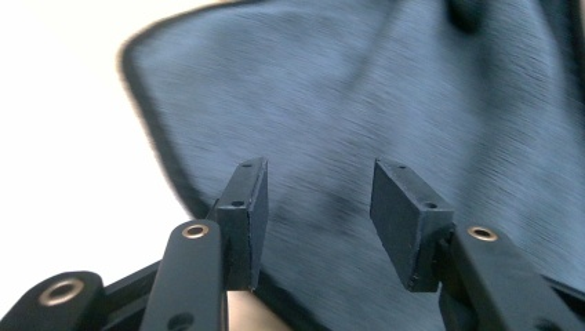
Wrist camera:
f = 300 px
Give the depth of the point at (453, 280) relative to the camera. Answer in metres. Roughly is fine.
0.07 m, roughly.
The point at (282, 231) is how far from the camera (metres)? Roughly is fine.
That's 0.12 m.
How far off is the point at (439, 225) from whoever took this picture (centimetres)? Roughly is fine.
I'd say 7 cm.
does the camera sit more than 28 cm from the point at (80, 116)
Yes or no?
No
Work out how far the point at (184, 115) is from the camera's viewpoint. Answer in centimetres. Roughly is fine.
About 15 cm from the camera.
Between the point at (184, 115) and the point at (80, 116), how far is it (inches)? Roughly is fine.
It's about 2 in.
